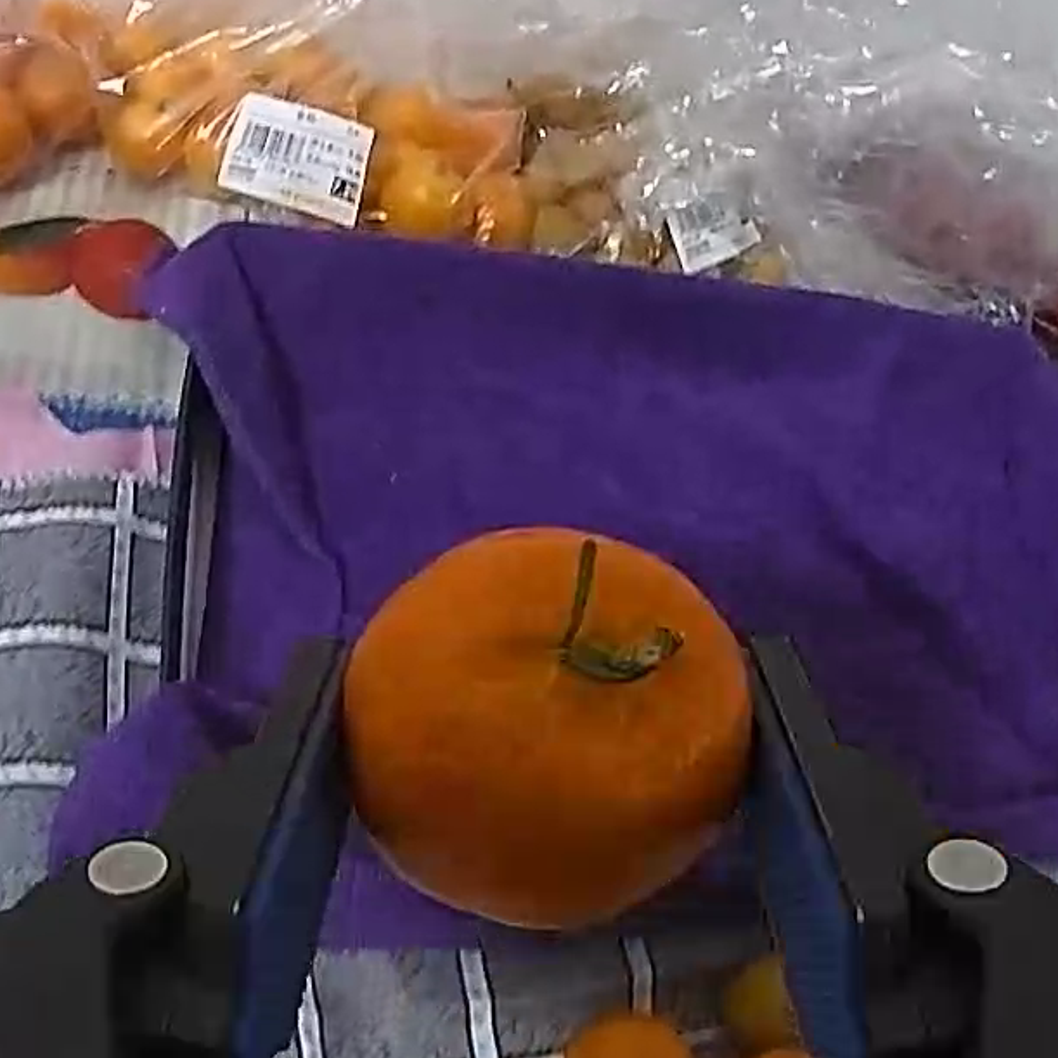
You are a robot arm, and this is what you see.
Quick check: width of the largest orange located at [546, 710] in mm? Roughly is fine. Tell me briefly. Answer: 39 millimetres
Compare the purple towel with the largest orange located at [546, 710]: which one is closer to the camera? Tell me briefly. Answer: Going with the largest orange.
